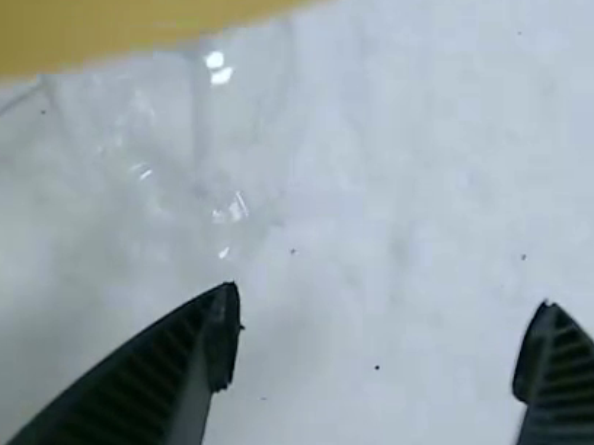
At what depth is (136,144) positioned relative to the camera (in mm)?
197

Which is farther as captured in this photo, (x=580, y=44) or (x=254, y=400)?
(x=580, y=44)

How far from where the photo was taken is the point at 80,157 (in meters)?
0.19

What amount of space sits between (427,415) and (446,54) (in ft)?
0.40

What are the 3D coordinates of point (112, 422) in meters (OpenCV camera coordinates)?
(-0.027, 0.029, 0.095)

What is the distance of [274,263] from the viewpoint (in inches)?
7.37

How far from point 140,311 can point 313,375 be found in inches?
1.97

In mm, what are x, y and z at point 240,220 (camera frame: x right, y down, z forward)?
(-16, -1, 191)

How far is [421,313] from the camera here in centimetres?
18.8

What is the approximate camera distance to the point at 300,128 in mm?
206

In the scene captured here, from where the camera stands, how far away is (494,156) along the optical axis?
0.21 m

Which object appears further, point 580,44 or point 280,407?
point 580,44

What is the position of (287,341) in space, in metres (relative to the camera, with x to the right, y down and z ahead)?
(-0.003, 0.033, 0.179)

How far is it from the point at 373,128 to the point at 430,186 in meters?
0.03

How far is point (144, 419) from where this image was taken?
97mm

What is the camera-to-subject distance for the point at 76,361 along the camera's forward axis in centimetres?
17.0

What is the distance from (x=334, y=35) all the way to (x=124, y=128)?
0.08m

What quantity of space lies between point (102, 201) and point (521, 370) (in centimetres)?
12.5

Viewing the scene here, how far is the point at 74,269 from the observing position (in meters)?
0.18

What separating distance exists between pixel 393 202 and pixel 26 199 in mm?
107
